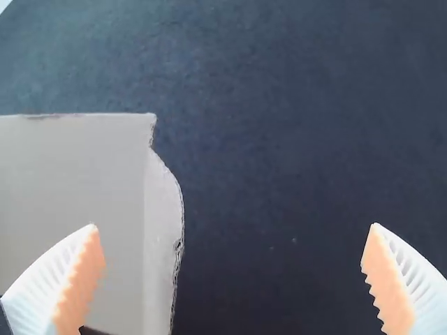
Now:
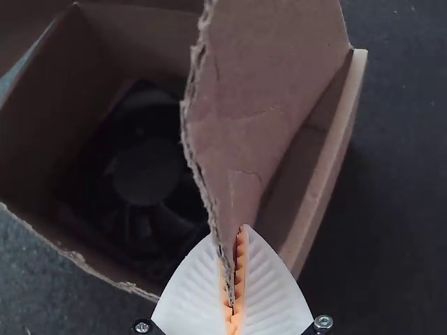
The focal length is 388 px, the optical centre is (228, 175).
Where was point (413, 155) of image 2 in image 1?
out of view
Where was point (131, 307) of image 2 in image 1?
out of view
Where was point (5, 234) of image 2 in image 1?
out of view
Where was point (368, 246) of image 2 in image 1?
out of view
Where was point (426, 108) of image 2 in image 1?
out of view
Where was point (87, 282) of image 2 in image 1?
out of view
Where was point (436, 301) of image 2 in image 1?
out of view
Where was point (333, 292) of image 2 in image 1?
out of view
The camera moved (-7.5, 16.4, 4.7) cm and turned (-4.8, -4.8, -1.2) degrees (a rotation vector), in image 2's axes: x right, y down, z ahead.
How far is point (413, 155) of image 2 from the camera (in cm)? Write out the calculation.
In image 1: out of view, so can't triangulate
Estimated depth ≈ 21.3 cm
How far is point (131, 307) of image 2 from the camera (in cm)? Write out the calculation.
In image 1: out of view, so can't triangulate
Estimated depth ≈ 21.2 cm
